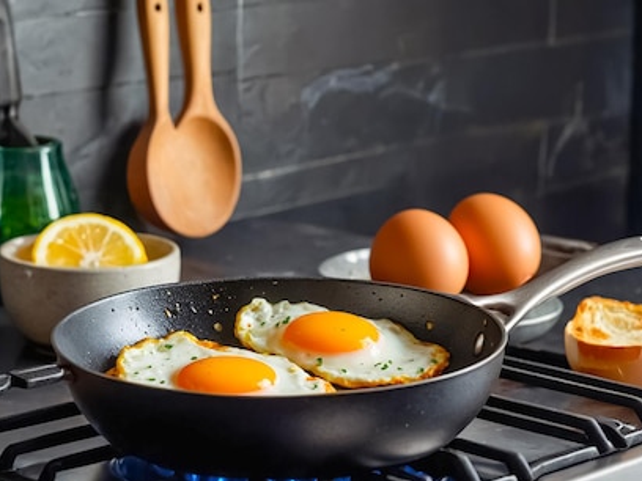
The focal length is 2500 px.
Prompt: Would you say the white ceramic bowl or the black frying pan is farther from the camera? Reply in plain English.
Response: As for the white ceramic bowl and the black frying pan, the farther away is the white ceramic bowl.

Prompt: Say the depth of the green glass jar. Answer in feet. Reply in plain English.
Response: The image puts the green glass jar at a depth of 5 feet.

Prompt: Which sits closer to the camera, the lemon slice near (x=88, y=242) or the fried egg near (x=213, y=368), in this frame? Reply in plain English.
Response: Of the fried egg near (x=213, y=368) and the lemon slice near (x=88, y=242), the one nearer the lens is the fried egg.

Prompt: Identify whichever of the point at (x=395, y=184) and the point at (x=435, y=425) lies farther from the camera. Reply in plain English.
Response: Of the pair the point at (x=395, y=184) and the point at (x=435, y=425), the one farther out is the point at (x=395, y=184).

Prompt: camera to the point at (x=150, y=115) distance pls
Answer in feet. Reply in plain English.
Response: The scene depth at the point at (x=150, y=115) is 5 feet.

